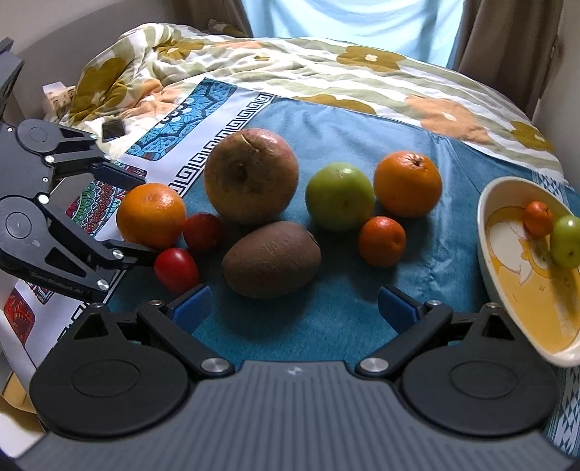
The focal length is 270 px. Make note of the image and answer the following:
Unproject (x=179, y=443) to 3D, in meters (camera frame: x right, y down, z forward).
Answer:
(-0.019, 0.037, 0.031)

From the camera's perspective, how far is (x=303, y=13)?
1204mm

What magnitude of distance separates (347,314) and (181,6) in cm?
189.7

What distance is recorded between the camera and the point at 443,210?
8.93 inches

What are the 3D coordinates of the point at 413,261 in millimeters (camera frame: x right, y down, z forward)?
(94, 29, 197)

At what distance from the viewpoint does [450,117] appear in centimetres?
68.4

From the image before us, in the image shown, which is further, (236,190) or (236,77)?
(236,77)

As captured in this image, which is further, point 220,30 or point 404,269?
point 220,30

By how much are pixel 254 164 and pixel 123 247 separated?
10.6cm

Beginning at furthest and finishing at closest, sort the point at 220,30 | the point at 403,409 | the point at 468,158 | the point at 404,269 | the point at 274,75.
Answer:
the point at 220,30
the point at 274,75
the point at 468,158
the point at 404,269
the point at 403,409

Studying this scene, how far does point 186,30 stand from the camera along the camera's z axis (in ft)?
3.647

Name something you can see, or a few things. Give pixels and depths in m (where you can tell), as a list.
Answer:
- small mandarin (381, 241): 0.179 m
- green fruit (566, 241)
- kiwi (272, 259): 0.164 m
- oval dish (486, 232)
- phone (113, 129): 0.682 m
- large apple (251, 176): 0.179 m

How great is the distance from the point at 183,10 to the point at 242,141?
1778 mm

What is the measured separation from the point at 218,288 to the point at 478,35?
1.487 meters

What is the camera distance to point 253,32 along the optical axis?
1.380 metres

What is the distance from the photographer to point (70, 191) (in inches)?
8.70

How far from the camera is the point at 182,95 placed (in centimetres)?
80.3

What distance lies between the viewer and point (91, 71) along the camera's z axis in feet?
2.187
